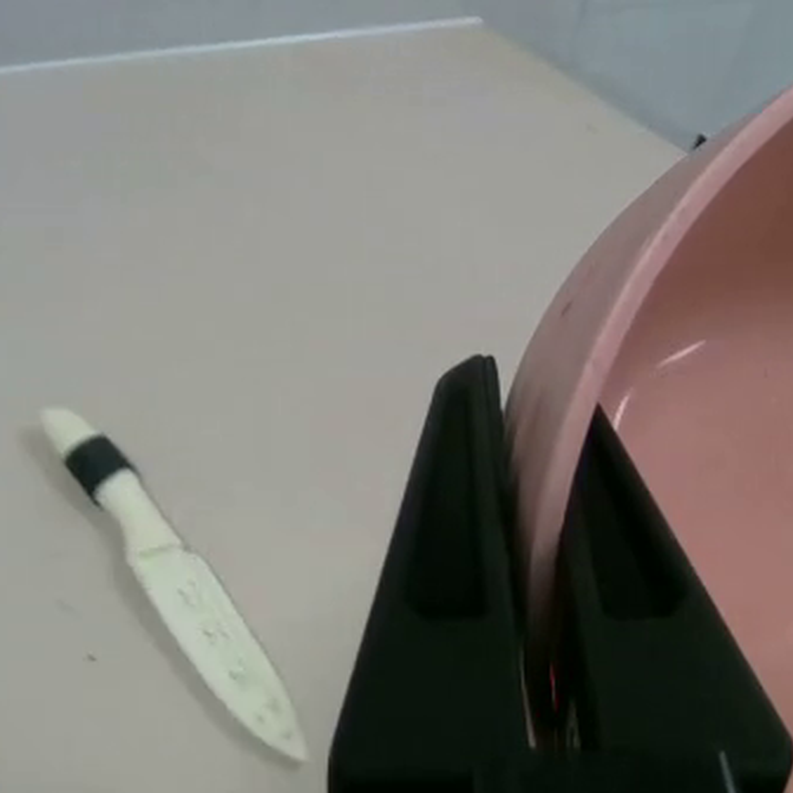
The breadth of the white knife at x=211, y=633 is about 2.7 centimetres.
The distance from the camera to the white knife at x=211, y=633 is 32.1 centimetres.
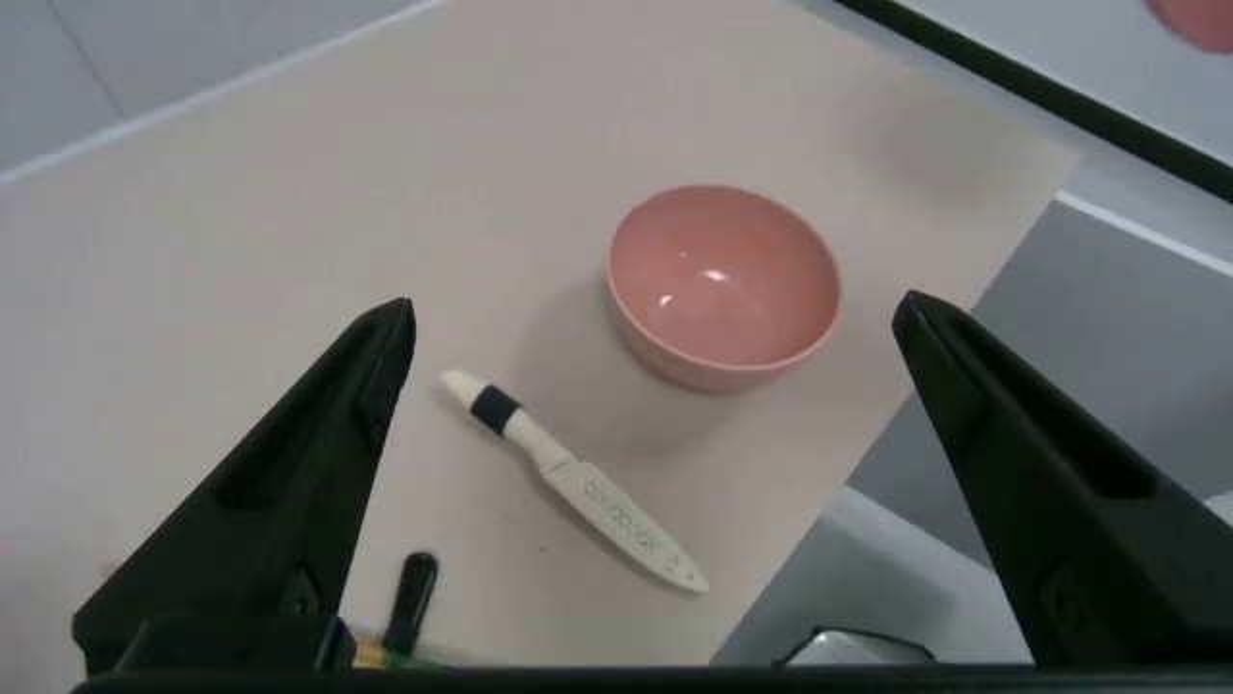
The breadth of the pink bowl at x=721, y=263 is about 14.5 centimetres.
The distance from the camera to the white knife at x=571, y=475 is 37.3 centimetres.
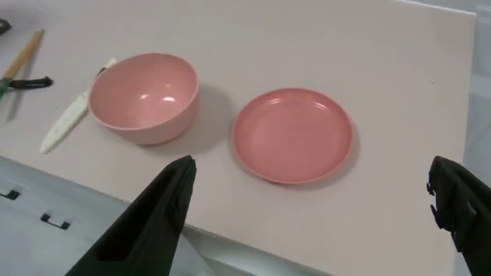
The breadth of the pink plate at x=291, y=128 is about 16.5 centimetres.
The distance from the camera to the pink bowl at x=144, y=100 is 47.2 centimetres.
